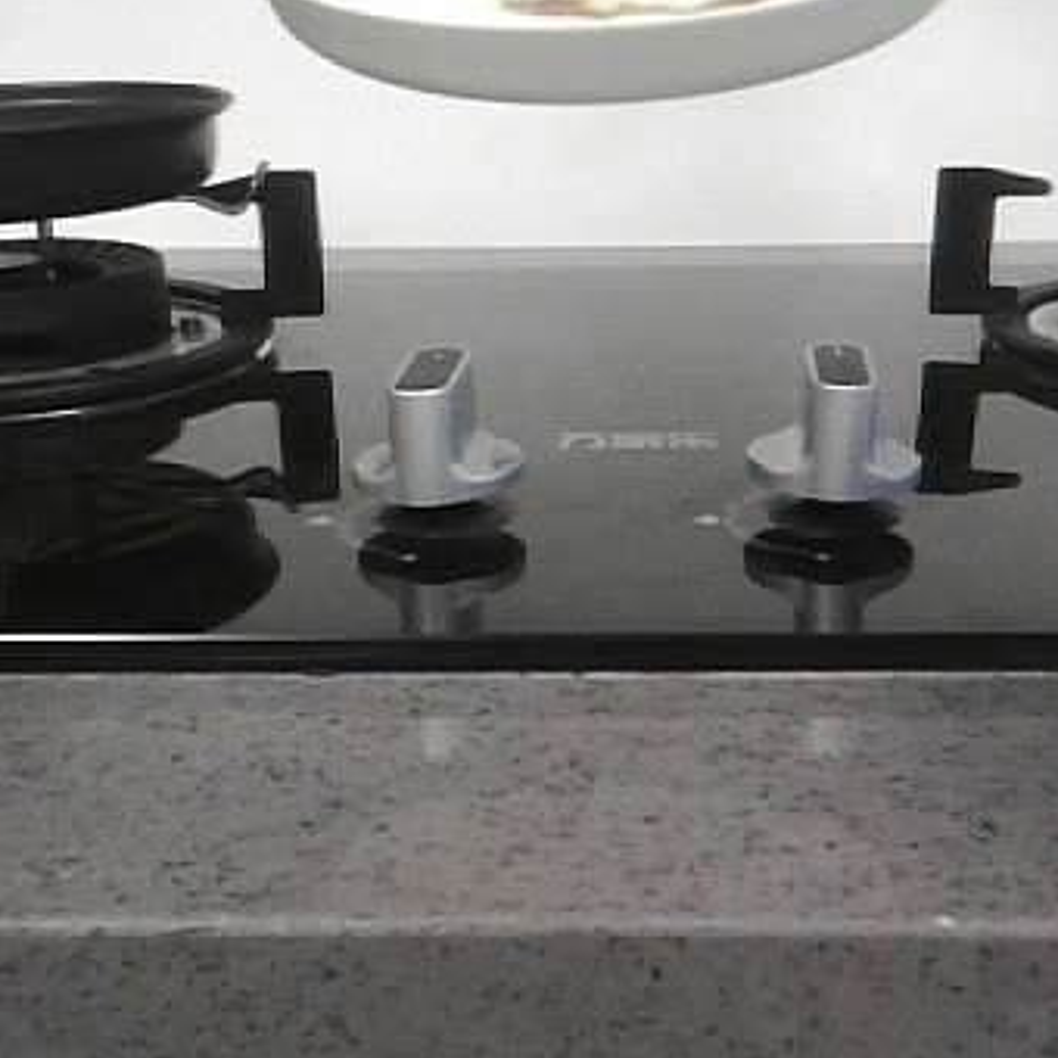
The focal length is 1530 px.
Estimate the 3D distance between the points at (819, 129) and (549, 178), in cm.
13.7
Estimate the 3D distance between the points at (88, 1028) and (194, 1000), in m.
0.018
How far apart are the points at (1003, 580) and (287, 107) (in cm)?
47.4
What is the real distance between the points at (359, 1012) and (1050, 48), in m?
0.673
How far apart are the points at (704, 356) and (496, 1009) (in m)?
0.610
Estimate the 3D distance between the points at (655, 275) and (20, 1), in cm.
33.9
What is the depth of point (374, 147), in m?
0.770
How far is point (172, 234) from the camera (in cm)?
78.7
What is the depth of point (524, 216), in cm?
78.1
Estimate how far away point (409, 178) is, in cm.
77.5
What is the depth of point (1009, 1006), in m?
0.235
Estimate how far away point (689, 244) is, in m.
0.781
